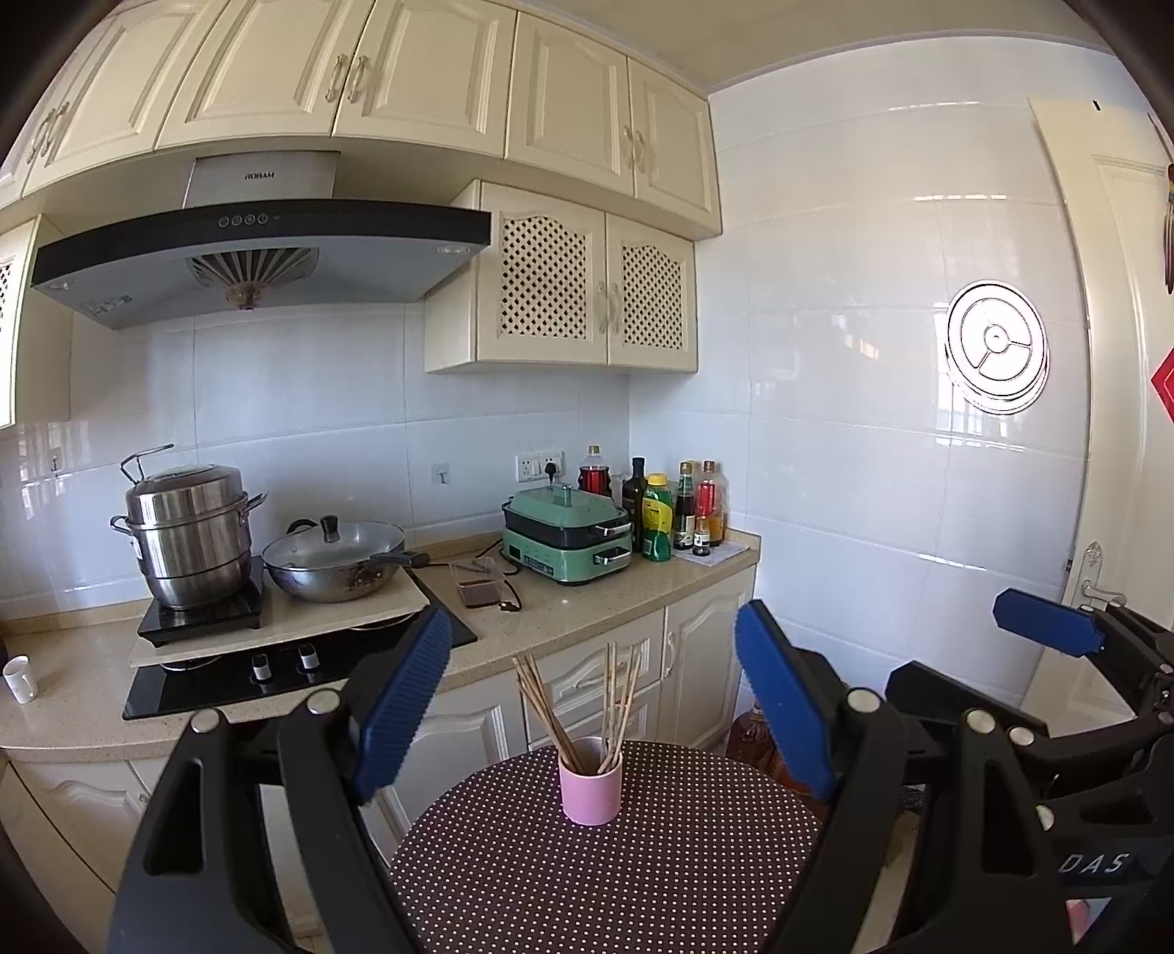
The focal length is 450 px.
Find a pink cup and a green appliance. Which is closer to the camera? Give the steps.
Pink cup: at (588, 796), depth ≈ 47.0 cm
Green appliance: at (569, 534), depth ≈ 103.1 cm
Compare the depths: 47.0 < 103.1
Closer to the camera: pink cup
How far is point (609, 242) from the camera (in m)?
1.088
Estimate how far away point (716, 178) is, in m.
1.145
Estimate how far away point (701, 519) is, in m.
1.283
